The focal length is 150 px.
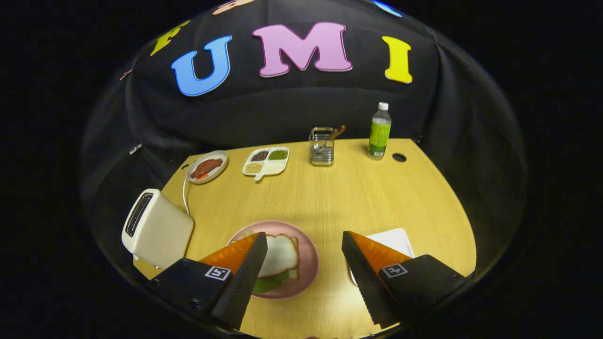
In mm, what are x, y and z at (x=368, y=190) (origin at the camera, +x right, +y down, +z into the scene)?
(171, 47, 398)

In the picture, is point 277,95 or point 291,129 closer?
point 277,95

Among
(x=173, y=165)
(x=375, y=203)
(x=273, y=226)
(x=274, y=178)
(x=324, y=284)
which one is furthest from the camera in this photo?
(x=173, y=165)

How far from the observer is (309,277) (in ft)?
0.756

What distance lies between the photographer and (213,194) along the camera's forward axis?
0.461m

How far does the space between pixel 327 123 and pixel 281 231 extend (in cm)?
54.9

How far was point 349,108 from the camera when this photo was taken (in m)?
0.598

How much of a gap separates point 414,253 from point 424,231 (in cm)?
7.1

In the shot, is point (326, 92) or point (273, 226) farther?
point (326, 92)

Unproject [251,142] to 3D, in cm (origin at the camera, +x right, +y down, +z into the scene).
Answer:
(-26.4, -18.5, 69.9)

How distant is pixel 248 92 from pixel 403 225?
0.740 meters

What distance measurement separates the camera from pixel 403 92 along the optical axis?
1.713 feet

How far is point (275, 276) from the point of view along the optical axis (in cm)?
23.4

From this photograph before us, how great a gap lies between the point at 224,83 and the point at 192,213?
59.1 centimetres

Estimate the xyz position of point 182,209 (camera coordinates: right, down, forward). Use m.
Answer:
(-0.443, 0.139, 0.408)

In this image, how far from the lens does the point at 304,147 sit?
631mm

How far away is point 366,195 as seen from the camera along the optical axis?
38.8 cm

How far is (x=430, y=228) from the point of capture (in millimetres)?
264

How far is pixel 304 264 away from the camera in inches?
10.03

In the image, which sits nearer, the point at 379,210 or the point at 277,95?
the point at 379,210

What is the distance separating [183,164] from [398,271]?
0.997m

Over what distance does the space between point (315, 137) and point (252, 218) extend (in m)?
0.358

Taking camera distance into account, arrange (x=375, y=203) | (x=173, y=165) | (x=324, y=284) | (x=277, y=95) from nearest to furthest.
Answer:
(x=324, y=284), (x=375, y=203), (x=277, y=95), (x=173, y=165)
